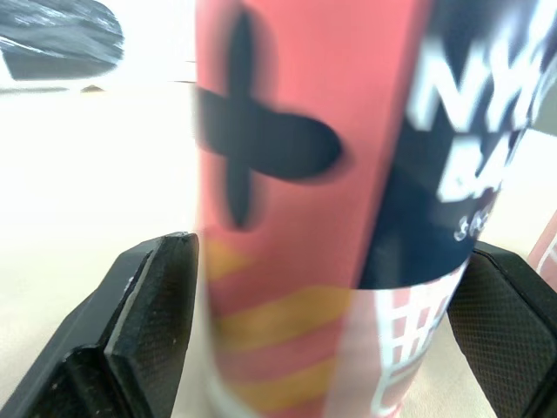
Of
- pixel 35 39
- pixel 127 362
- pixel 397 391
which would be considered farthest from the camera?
pixel 35 39

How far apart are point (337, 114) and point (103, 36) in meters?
0.43

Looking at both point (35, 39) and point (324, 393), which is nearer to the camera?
point (324, 393)

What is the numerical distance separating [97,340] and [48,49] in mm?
435

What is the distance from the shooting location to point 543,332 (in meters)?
0.06

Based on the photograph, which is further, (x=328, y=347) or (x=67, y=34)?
(x=67, y=34)

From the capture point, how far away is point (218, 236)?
0.07 meters

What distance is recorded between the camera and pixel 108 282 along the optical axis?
0.07 m

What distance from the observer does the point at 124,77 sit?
1.339 ft

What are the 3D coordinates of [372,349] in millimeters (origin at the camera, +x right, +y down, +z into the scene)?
(19, 27, 67)

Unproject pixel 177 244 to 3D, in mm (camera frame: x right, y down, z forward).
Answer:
(-22, 8, 76)

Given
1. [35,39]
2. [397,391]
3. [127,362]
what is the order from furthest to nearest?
[35,39]
[397,391]
[127,362]

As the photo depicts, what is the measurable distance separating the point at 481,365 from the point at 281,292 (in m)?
0.05

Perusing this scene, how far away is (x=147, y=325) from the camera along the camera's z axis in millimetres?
61

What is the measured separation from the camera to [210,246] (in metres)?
0.07

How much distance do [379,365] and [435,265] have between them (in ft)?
0.08

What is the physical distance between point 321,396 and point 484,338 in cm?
3.7

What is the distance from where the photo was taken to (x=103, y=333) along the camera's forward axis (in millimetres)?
56

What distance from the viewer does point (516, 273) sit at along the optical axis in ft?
0.23

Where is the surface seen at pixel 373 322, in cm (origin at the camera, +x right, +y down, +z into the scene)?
(1.8, 2.1, 6.4)

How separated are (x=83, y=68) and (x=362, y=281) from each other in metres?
0.44

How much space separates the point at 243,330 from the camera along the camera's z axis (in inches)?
2.83
